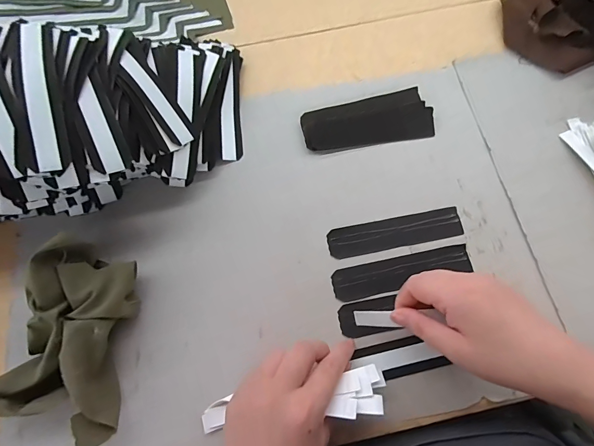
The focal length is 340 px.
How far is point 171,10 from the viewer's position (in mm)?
456

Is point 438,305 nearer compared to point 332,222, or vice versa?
point 438,305

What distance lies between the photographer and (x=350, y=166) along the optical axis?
14.92 inches

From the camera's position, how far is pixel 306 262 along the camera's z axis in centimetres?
35.0

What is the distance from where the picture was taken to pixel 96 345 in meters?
0.301

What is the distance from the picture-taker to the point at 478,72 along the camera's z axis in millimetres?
409

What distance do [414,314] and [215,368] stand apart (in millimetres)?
186

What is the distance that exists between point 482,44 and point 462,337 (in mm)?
370

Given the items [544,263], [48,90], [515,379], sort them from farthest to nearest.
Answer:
1. [544,263]
2. [48,90]
3. [515,379]

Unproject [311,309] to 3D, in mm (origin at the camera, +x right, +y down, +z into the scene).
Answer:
(15, 85, 335)

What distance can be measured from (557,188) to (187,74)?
0.416 meters

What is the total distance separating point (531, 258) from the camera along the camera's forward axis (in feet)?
1.106

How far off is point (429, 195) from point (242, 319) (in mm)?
235

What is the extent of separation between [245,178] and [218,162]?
0.035 m

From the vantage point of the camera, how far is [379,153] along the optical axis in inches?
15.05

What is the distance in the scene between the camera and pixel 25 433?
1.022 feet

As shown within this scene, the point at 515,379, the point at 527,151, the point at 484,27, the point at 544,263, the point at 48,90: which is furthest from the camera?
the point at 484,27

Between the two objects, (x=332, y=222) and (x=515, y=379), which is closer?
(x=515, y=379)

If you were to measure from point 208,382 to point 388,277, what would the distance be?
0.639 feet

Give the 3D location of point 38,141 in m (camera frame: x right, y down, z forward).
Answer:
(-0.209, -0.066, 0.288)

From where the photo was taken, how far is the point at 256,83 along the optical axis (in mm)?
415

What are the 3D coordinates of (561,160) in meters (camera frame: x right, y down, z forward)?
(0.296, -0.070, 0.368)
